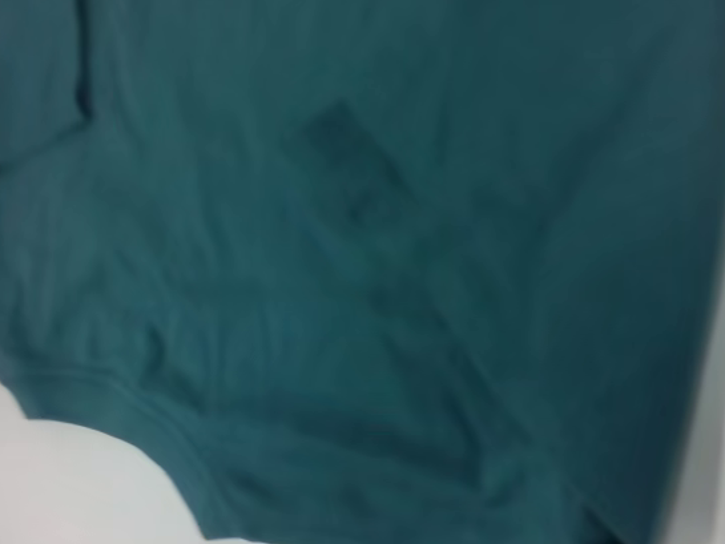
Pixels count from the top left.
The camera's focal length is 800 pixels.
dist the shirt at (369, 228) to the table at (51, 522) (millimeters)? Answer in JSON. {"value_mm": 229}
Would you say the spot at pixel (607, 530) lies more than 400 millimetres from where the camera is? Answer in JSON. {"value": false}
Does the table at (51, 522) appear deeper in the image than the spot at pixel (244, 393)? Answer in JSON. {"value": true}
